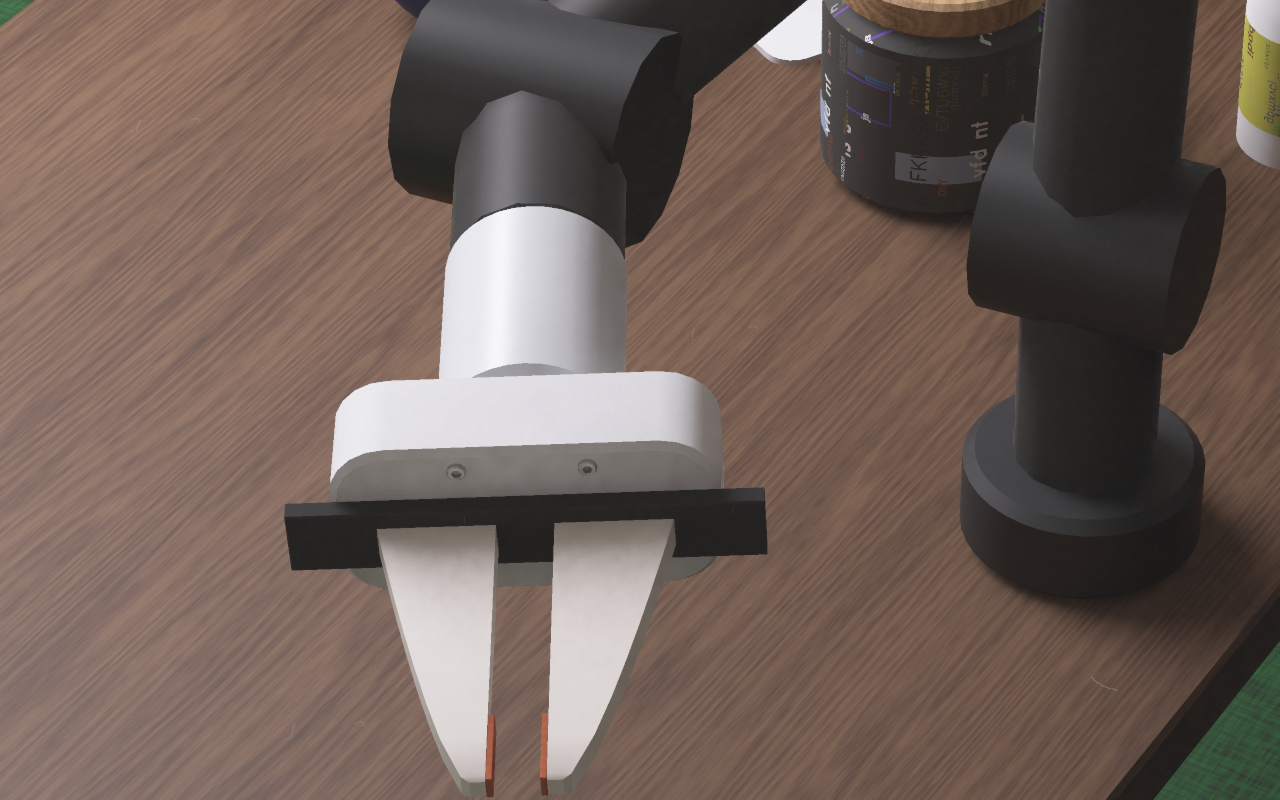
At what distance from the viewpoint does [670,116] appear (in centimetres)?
141.1

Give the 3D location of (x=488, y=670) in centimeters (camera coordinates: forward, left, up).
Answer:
(123.6, 3.8, -6.8)

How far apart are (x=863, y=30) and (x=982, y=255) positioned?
21.6cm

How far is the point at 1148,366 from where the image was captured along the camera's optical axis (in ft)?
5.356

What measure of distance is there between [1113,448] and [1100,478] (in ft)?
0.042

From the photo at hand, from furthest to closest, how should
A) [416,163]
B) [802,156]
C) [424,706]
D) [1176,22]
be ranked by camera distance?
[802,156] → [1176,22] → [416,163] → [424,706]

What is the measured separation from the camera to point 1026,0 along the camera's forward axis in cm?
179.0

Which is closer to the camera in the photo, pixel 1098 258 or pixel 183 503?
pixel 1098 258

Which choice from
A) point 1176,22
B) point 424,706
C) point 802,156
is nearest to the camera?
point 424,706

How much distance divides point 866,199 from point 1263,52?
158mm

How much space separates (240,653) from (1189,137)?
17.81 inches

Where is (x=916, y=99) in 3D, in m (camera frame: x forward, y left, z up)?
(1.801, -0.101, 0.110)

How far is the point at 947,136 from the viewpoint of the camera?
180.9cm

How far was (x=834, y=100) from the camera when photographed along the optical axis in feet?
6.004

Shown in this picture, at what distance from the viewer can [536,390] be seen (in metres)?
1.283

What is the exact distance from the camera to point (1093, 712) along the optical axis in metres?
1.623

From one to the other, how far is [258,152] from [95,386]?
0.152 meters

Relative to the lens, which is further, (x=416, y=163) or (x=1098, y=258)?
(x=1098, y=258)

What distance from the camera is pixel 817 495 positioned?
171.2cm

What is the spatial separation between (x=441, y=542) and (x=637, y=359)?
0.506m

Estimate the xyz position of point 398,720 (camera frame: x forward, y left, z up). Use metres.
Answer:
(1.623, 0.080, -0.106)

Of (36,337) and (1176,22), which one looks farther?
(36,337)

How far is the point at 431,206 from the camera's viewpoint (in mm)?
1847
